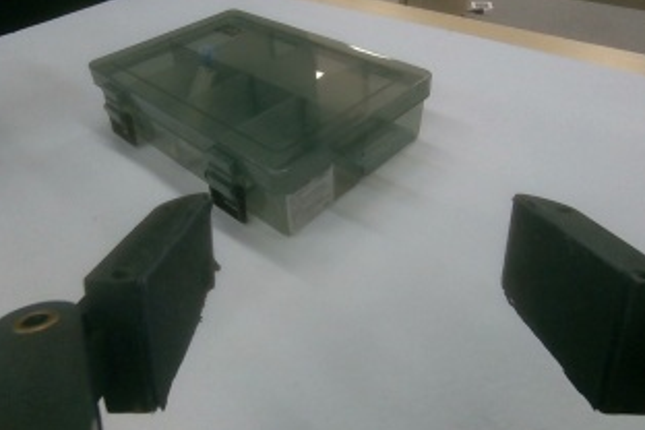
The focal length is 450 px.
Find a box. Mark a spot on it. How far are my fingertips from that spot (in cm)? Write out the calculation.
Where the fingertips would meet: at (355, 218), depth ≈ 11.2 cm
Box: at (265, 77), depth ≈ 30.1 cm
Ahead = object depth − fingertip depth = 30.1 − 11.2 = 18.9 cm
Right of the fingertips ≈ -4.5 cm
Down from the fingertips ≈ -8.3 cm
Distance = √(ahead² + right² + down²) = √(18.9² + (-4.5)² + (-8.3)²) = 21.1 cm
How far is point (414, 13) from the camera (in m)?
0.538
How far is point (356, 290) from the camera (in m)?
0.216
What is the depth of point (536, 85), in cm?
35.3
